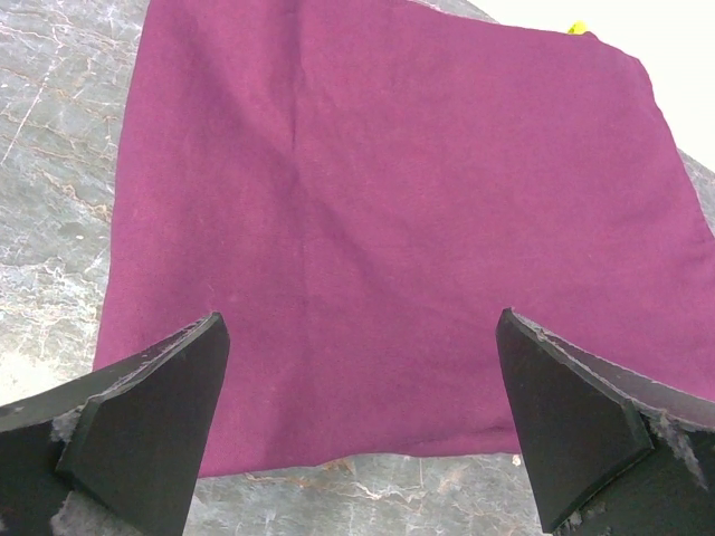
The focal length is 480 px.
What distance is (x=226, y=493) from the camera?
0.27m

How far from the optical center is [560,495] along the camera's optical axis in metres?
0.10

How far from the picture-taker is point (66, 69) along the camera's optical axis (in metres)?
0.33

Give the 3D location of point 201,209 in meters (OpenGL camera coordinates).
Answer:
(-0.079, 0.030, -0.248)

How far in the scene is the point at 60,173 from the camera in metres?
0.31

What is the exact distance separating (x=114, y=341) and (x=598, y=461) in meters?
0.20

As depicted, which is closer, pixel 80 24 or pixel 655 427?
pixel 655 427

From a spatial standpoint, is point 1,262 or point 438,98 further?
point 438,98

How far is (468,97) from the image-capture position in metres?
0.34

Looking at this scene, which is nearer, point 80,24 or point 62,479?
point 62,479

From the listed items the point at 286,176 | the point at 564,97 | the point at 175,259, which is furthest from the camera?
the point at 564,97

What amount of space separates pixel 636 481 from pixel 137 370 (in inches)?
3.60

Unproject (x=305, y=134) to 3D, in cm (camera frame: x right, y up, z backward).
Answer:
(-3.2, 8.3, -29.9)

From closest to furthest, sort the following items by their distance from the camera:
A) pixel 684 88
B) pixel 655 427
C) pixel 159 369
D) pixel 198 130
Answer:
pixel 655 427 < pixel 159 369 < pixel 198 130 < pixel 684 88

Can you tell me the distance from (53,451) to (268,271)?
0.604 ft

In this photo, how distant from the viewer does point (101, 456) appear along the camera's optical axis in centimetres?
7.9

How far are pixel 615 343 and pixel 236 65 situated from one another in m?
0.28

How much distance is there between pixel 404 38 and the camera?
33.1 cm

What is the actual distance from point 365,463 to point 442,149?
0.682 ft

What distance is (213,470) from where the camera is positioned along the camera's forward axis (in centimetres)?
20.0

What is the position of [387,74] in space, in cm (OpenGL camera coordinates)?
(2.0, 13.0, -32.2)

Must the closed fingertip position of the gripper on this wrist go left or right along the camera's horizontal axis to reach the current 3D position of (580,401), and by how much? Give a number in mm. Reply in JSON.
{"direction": "right", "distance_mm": 42}

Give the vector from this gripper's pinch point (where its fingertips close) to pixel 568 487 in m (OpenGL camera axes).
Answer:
(0.042, -0.028, 0.051)

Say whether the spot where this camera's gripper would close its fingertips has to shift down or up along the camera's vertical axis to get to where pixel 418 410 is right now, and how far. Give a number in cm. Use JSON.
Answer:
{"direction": "down", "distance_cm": 5.1}

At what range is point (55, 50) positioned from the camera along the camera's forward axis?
337 millimetres

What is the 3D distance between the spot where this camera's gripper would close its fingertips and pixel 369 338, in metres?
0.10

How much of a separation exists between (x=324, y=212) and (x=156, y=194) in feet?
0.30
